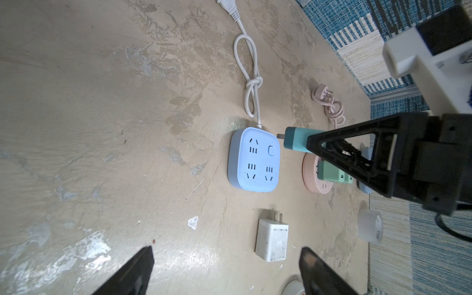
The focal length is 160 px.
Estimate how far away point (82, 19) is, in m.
0.18
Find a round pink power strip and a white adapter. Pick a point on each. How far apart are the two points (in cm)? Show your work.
Round pink power strip: at (317, 185), depth ≈ 37.7 cm
White adapter: at (272, 230), depth ≈ 28.4 cm
Difference across the image ≈ 13.7 cm
Depth difference = 37.7 - 28.4 = 9.3 cm
Straight-line distance = √(difference across the image² + depth difference²) = √(13.7² + 9.3²) = 16.6 cm
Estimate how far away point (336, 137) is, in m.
0.17
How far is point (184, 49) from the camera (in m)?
0.25
